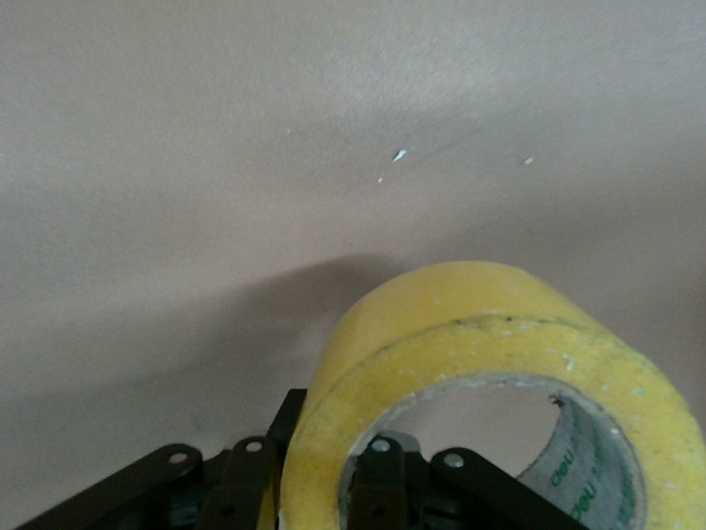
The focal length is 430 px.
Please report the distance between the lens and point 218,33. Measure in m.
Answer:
0.155 metres
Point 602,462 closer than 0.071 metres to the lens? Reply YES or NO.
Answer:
NO
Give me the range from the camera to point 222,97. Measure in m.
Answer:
0.161 metres
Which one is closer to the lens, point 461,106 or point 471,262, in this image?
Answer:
point 471,262
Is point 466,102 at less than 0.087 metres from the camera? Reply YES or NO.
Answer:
NO
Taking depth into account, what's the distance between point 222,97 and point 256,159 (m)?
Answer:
0.025 metres
